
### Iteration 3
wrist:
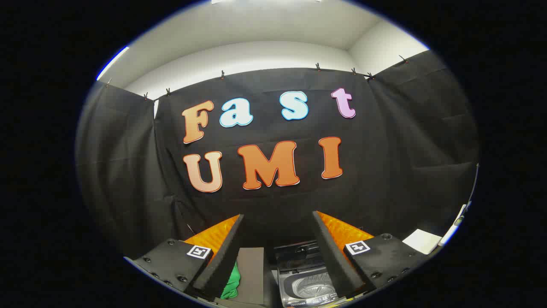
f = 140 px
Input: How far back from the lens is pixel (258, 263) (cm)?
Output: roughly 33.0 centimeters
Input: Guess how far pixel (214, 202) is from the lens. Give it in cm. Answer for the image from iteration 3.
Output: roughly 94.9 centimeters
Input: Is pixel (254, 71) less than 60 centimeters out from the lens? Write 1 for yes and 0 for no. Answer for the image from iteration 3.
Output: 0

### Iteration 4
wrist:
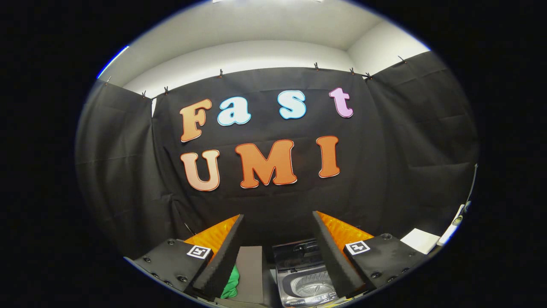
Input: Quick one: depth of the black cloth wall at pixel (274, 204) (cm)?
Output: roughly 95.0 centimeters
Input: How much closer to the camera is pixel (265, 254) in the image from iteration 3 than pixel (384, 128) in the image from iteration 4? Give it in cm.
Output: 50.9 centimeters
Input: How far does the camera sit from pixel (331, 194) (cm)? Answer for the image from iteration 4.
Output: roughly 95.7 centimeters
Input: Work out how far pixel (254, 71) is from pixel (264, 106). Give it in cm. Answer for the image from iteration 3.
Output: roughly 41.1 centimeters
